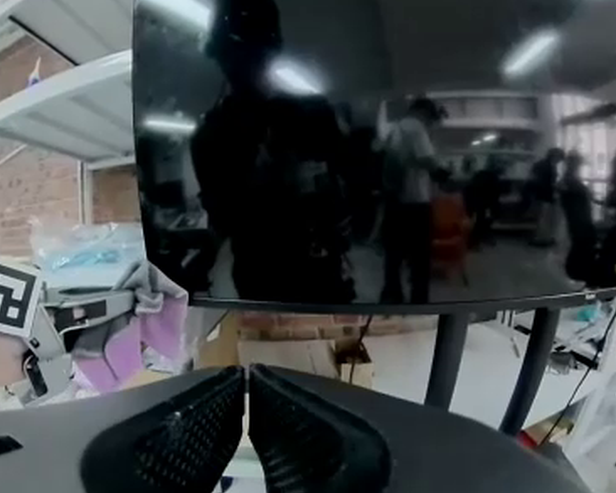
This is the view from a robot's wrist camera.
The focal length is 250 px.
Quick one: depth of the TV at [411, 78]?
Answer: 25.0 centimetres
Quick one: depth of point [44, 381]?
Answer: 15.1 centimetres
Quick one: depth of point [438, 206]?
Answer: 27.7 centimetres
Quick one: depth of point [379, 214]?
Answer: 28.4 centimetres
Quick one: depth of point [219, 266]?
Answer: 30.9 centimetres
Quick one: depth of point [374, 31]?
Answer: 24.0 centimetres
